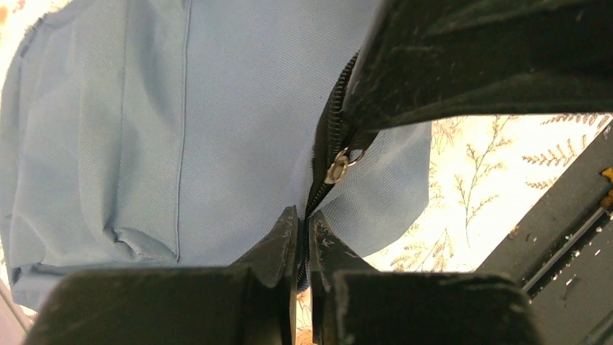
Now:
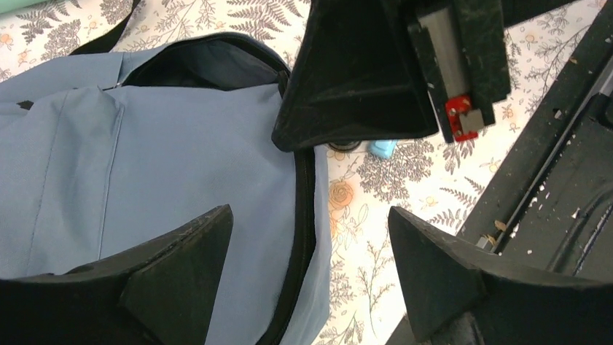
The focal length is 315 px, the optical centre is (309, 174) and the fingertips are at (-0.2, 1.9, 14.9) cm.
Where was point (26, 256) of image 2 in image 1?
[119, 127]
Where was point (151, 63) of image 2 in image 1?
out of view
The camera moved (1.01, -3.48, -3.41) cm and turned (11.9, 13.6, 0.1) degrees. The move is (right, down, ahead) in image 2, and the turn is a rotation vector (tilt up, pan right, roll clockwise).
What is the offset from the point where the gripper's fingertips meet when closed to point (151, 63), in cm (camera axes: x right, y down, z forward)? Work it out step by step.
Match in image 1: out of view, so can't triangulate
Depth by eye ≈ 28.7 cm
Right of the camera ≈ -14.6 cm
Down from the camera ≈ -10.2 cm
Offset = (right, down, depth) - fingertips = (-14.6, -10.2, 28.7) - (-0.2, 1.9, 14.9) = (-14.4, -12.1, 13.8) cm
Would the fingertips close on that exact spot? no
